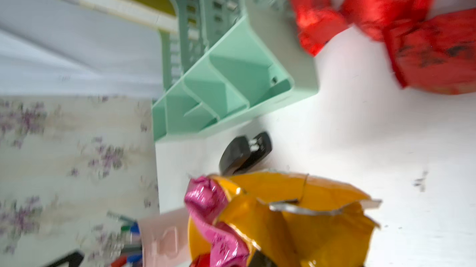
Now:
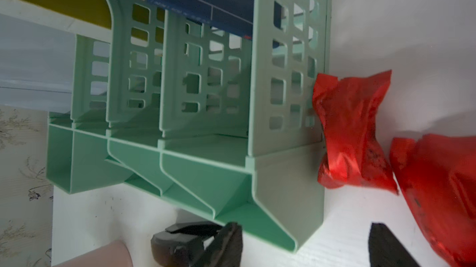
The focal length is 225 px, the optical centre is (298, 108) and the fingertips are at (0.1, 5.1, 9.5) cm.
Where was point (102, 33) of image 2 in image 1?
[173, 23]
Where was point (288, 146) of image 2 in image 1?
[273, 16]
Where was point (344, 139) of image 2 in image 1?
[307, 3]
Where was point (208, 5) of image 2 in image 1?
out of view
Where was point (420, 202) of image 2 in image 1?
[356, 13]
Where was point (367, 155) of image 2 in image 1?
[321, 5]
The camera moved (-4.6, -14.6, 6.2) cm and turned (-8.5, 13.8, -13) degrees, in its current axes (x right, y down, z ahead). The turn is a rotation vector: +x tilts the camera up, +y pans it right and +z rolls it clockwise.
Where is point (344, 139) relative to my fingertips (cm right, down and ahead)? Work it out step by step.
In image 1: (307, 3)
Lens distortion: small
Without the rotation = (307, 3) rotated by (8.5, -13.8, 13) degrees = (281, -43)
Disparity in y = -43 - 139 = -182 px
Pixels from centre = -43 - 108 = -151 px
Depth = (focal length * move down - pixels from centre * move ahead) / disparity = (225 * (-14.6) - (-151) * 6.2) / (-182) = (-3285 - (-936.2)) / (-182) = -2348.8 / (-182) = 12.9 cm
Right of the camera = (x - centre x) * depth / focal length = (344 - 298) * 12.9 / 225 = 2.6 cm
Down from the camera = (y - centre y) * depth / focal length = (139 - 108) * 12.9 / 225 = 1.8 cm
From the fingertips = (right, down, depth) - fingertips = (2.6, 1.8, 12.9) - (0.1, 5.1, 9.5) = (2.5, -3.3, 3.4) cm
Is that point where the fingertips would close? no
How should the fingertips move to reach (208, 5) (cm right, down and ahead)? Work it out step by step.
In image 1: out of view, so can't triangulate
Depth by eye ~ 15.3 cm
Right of the camera ~ -6.1 cm
Down from the camera ~ -6.6 cm
From the fingertips = (right, down, depth) - fingertips = (-6.1, -6.6, 15.3) - (0.1, 5.1, 9.5) = (-6.2, -11.7, 5.8) cm
Is that point where the fingertips would close? no
